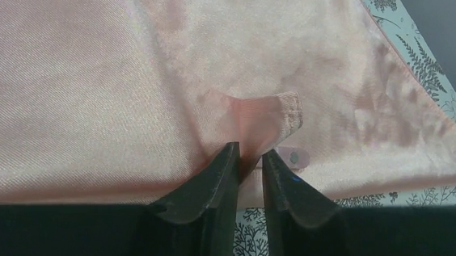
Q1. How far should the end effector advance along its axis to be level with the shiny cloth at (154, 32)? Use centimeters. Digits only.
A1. 4.7

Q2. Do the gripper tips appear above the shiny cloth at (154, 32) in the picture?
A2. no

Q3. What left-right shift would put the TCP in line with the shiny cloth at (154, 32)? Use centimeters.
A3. 4.7 to the left

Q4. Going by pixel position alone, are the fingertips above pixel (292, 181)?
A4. yes

